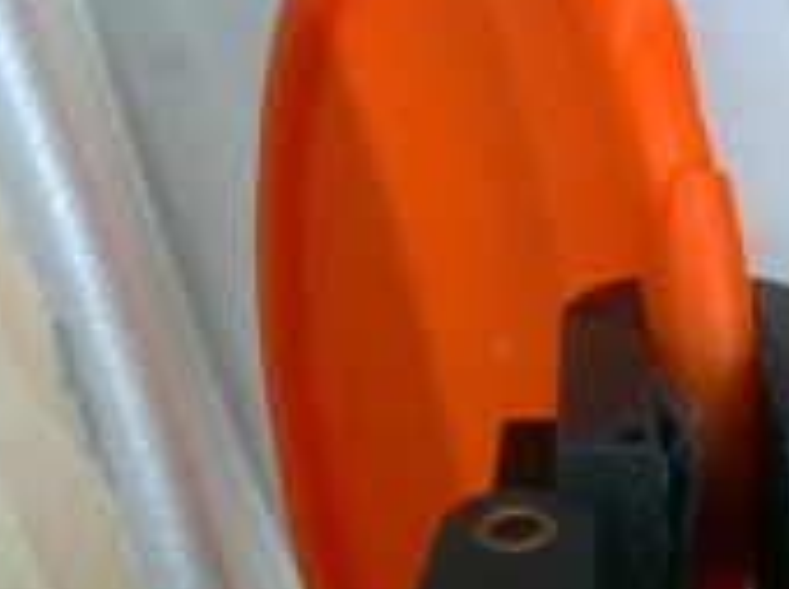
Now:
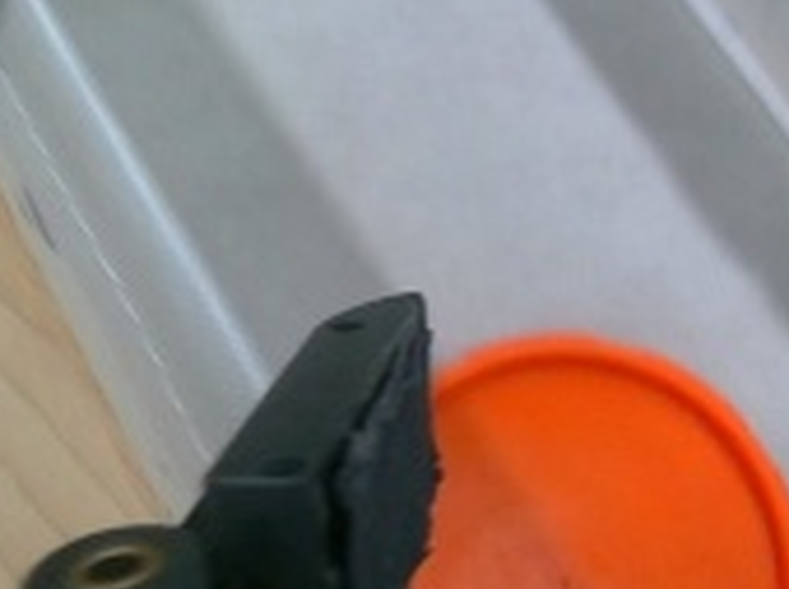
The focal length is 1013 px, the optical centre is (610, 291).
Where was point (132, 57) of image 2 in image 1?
out of view
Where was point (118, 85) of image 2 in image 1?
out of view
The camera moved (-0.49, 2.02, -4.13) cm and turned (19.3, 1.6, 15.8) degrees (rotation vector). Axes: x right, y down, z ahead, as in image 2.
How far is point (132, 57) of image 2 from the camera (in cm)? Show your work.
Same point in image 1: out of view, so can't triangulate
Estimated depth: about 34.8 cm
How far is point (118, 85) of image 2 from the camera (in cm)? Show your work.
Same point in image 1: out of view, so can't triangulate
Estimated depth: about 34.2 cm
